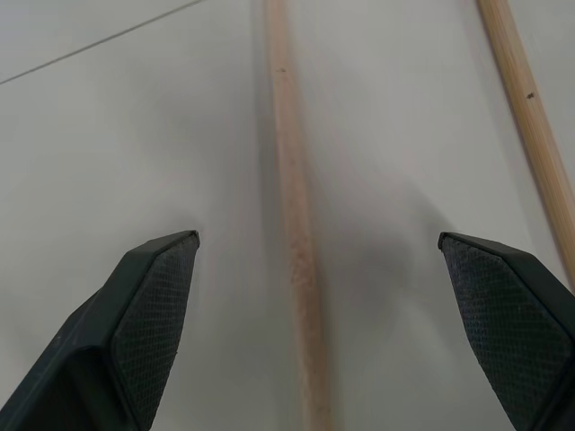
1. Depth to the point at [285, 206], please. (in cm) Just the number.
10.7
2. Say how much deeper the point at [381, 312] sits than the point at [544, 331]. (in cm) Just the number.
3.9
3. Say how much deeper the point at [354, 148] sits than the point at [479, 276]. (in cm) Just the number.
3.2
